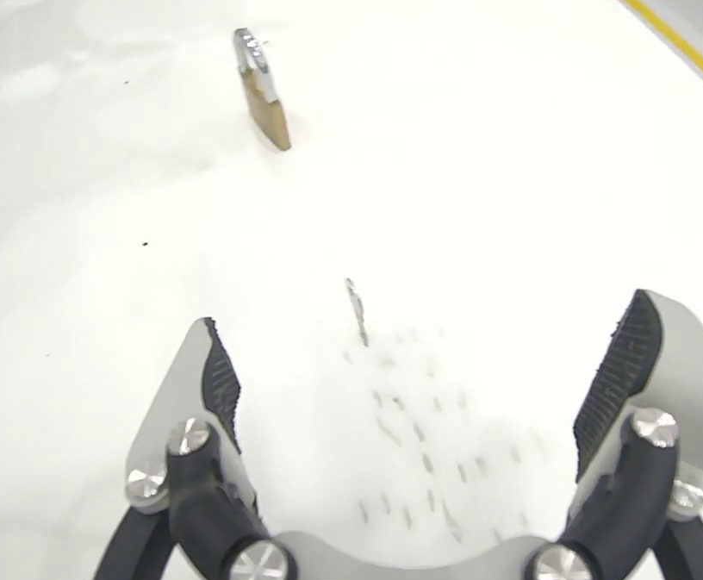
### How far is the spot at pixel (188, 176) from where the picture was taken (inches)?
Approximately 10.3 inches.

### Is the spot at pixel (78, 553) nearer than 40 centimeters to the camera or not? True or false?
True.

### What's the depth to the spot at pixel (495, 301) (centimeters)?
Approximately 21.8 centimeters.

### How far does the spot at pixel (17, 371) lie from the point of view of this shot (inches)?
Approximately 8.3 inches.

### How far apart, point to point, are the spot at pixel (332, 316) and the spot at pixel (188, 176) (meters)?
Approximately 0.132 meters.

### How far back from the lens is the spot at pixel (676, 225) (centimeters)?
Approximately 24.1 centimeters.

